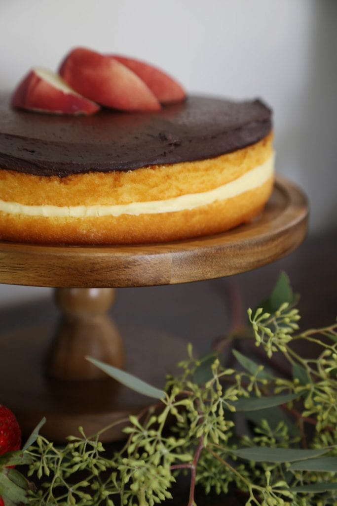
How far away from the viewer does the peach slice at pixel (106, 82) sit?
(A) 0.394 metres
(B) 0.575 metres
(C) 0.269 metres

(B)

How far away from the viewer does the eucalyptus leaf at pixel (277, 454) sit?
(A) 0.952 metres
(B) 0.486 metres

(B)

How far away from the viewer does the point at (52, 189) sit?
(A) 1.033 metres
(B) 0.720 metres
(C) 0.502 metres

(C)

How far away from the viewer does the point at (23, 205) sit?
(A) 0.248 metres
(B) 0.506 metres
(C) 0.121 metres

(B)

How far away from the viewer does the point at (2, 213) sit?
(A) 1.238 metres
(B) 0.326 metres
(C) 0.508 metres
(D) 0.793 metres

(C)

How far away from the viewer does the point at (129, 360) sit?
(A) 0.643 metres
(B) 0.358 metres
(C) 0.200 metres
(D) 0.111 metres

(A)

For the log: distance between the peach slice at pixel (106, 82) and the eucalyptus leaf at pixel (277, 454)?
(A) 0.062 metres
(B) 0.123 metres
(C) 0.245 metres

(C)

